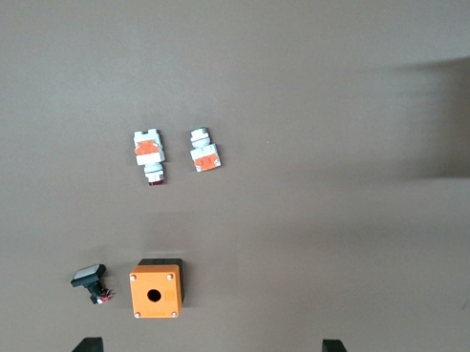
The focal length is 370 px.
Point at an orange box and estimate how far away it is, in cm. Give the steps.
Pixel: (155, 280)
Edge pixels: (156, 258), (157, 316)
Span in the image = sqrt((157 - 156)**2 + (316 - 258)**2) = 58 px
Actual span ~ 9.5 cm
Distance from the camera = focal length * actual span / span in the image = 370 * 9.5 / 58 = 60.6 cm
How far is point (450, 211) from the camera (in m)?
0.59
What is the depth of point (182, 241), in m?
0.62
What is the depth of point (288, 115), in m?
0.56
